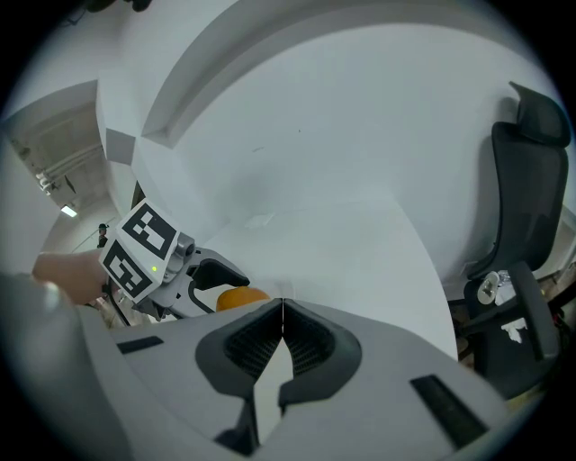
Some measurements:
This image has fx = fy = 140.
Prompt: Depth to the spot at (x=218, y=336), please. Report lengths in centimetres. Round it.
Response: roughly 5 cm

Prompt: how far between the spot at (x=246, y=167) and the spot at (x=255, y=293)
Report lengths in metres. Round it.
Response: roughly 0.50 m

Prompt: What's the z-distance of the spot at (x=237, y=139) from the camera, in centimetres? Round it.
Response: roughly 46 cm

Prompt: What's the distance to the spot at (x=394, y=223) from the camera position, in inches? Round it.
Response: roughly 12 in

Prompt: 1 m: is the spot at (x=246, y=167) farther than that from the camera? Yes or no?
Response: no

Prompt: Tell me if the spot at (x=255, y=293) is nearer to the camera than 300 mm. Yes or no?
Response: yes

